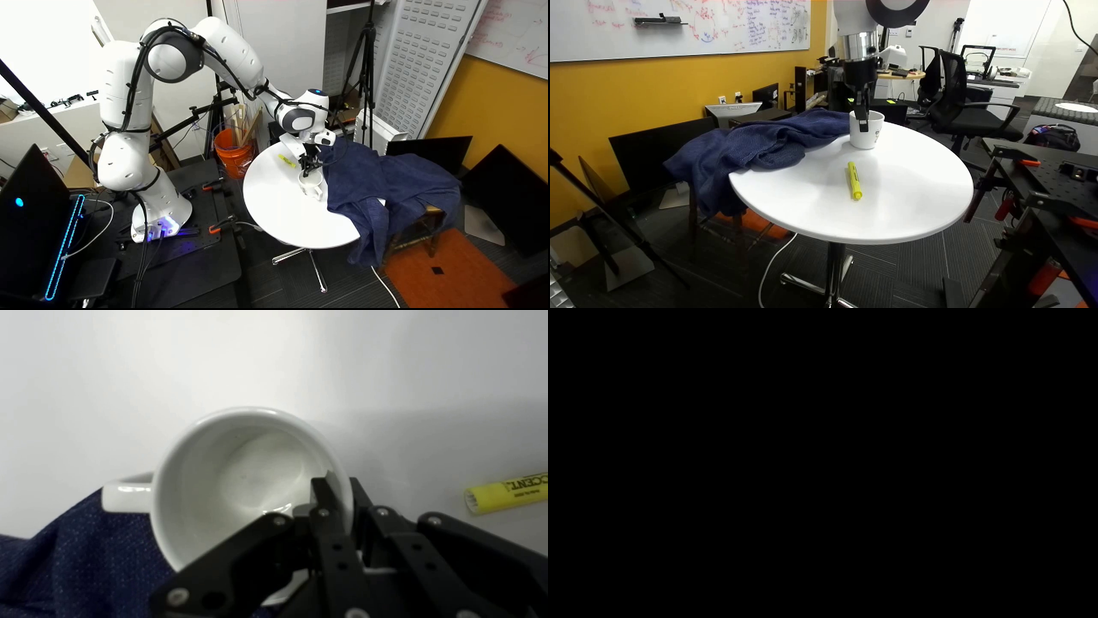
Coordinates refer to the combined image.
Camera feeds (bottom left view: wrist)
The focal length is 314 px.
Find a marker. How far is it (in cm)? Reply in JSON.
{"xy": [509, 493], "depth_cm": 20.8}
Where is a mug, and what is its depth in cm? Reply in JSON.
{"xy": [257, 468], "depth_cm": 21.8}
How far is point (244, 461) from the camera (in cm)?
21.6
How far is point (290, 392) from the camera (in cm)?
22.1
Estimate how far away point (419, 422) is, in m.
0.22
